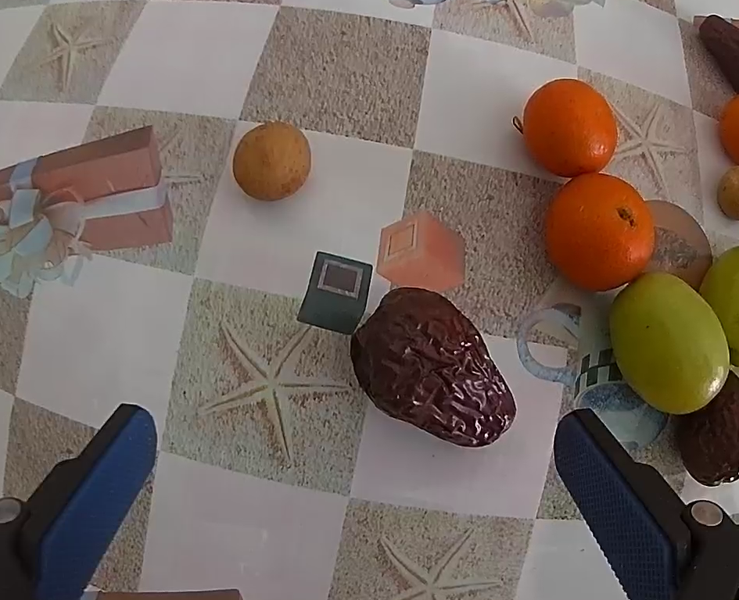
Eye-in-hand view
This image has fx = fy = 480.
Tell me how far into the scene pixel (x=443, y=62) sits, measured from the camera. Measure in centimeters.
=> Approximately 17.3 cm
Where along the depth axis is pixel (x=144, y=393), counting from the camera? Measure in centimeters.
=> Approximately 15.0 cm
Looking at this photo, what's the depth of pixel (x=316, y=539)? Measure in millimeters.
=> Approximately 145 mm
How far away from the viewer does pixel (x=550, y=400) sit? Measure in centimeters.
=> Approximately 15.5 cm
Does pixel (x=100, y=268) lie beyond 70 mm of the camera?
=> Yes
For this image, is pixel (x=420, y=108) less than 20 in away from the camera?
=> Yes
